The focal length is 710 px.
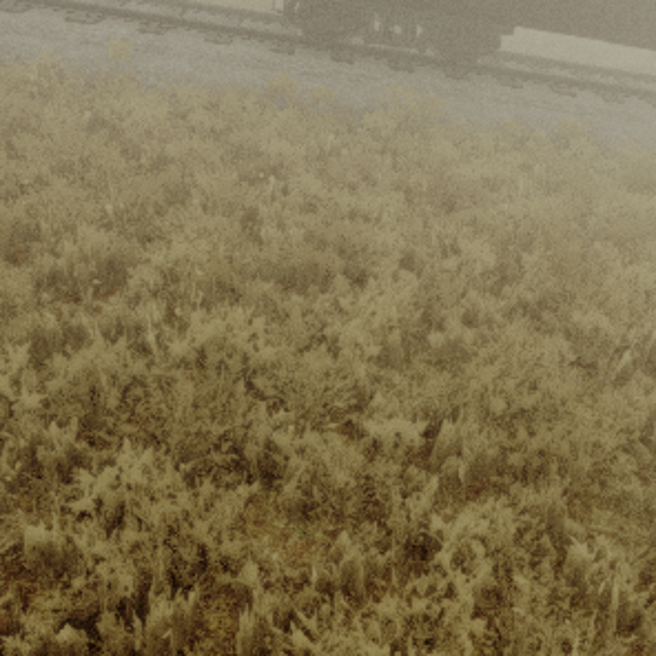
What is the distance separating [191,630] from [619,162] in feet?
29.7

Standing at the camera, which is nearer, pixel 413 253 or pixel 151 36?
pixel 413 253

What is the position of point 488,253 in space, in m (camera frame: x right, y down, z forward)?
(1.54, -0.72, 6.57)

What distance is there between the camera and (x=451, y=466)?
4.65 meters

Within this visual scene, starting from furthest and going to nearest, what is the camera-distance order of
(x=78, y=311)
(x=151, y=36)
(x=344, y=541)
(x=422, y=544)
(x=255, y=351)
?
(x=151, y=36), (x=78, y=311), (x=255, y=351), (x=422, y=544), (x=344, y=541)

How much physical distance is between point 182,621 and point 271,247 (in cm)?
352

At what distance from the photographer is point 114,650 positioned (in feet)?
11.9

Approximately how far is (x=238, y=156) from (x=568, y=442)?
6239 millimetres

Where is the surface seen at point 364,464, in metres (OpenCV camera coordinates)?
(0.27, 0.85, 4.66)

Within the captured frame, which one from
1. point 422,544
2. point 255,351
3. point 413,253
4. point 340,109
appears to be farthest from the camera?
point 340,109

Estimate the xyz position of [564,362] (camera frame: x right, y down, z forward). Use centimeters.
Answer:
(211, 30, 608)

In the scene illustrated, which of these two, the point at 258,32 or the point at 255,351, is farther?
the point at 258,32

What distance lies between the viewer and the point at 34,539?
4.12 metres

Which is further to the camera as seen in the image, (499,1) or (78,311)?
(499,1)

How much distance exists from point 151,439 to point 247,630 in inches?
68.0

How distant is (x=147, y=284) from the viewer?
6.29 meters

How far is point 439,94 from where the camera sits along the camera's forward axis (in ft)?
37.2

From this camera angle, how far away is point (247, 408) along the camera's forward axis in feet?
16.3

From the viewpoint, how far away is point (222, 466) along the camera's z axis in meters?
4.94

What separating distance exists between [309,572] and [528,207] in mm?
4860

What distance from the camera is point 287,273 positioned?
22.5 ft

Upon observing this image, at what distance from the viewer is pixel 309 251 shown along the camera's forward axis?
6.37m

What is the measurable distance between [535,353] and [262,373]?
6.89 feet
